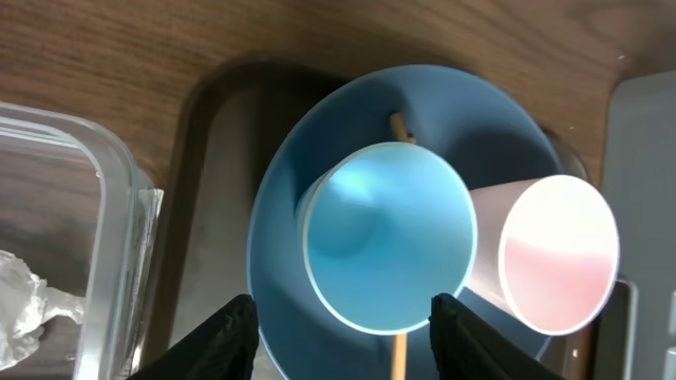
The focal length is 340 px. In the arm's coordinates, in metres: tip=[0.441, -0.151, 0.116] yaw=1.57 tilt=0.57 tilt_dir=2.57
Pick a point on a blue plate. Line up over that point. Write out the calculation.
Blue plate: pixel (277, 238)
Where the gripper would land: (305, 279)
Error right in the image ~ -0.001 m
Error up in the image ~ 0.008 m
Image right, in the arm's axes = (cos(yaw), sin(yaw)) = (cos(1.57), sin(1.57)) = (0.001, 1.000)
Image up, in the arm's axes = (-sin(yaw), cos(yaw)) = (-1.000, 0.001)
Move = error right * image right + error up * image up = -0.001 * (0.001, 1.000) + 0.008 * (-1.000, 0.001) = (-0.008, -0.001) m
New position = tip + move = (0.441, -0.151) + (-0.008, -0.001) = (0.433, -0.152) m
Length of the move = sqrt((-0.008)**2 + (-0.001)**2) = 0.008 m
Lined up already (within 0.02 m)? 0.008 < 0.02, so yes
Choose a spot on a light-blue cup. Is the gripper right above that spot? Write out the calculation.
Light-blue cup: pixel (386, 232)
Where the gripper would land: (305, 279)
Error right in the image ~ 0.064 m
Error up in the image ~ 0.009 m
Image right, in the arm's axes = (cos(yaw), sin(yaw)) = (cos(1.57), sin(1.57)) = (0.001, 1.000)
Image up, in the arm's axes = (-sin(yaw), cos(yaw)) = (-1.000, 0.001)
Move = error right * image right + error up * image up = 0.064 * (0.001, 1.000) + 0.009 * (-1.000, 0.001) = (-0.009, 0.064) m
New position = tip + move = (0.441, -0.151) + (-0.009, 0.064) = (0.432, -0.087) m
Length of the move = sqrt((-0.009)**2 + 0.064**2) = 0.065 m
Lined up (within 0.02 m)? 0.065 >= 0.02, so no
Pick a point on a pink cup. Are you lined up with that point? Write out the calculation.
Pink cup: pixel (554, 253)
Where the gripper would land: (305, 279)
Error right in the image ~ 0.136 m
Error up in the image ~ 0.002 m
Image right, in the arm's axes = (cos(yaw), sin(yaw)) = (cos(1.57), sin(1.57)) = (0.001, 1.000)
Image up, in the arm's axes = (-sin(yaw), cos(yaw)) = (-1.000, 0.001)
Move = error right * image right + error up * image up = 0.136 * (0.001, 1.000) + 0.002 * (-1.000, 0.001) = (-0.002, 0.136) m
New position = tip + move = (0.441, -0.151) + (-0.002, 0.136) = (0.439, -0.015) m
Length of the move = sqrt((-0.002)**2 + 0.136**2) = 0.136 m
Lined up (within 0.02 m)? 0.136 >= 0.02, so no
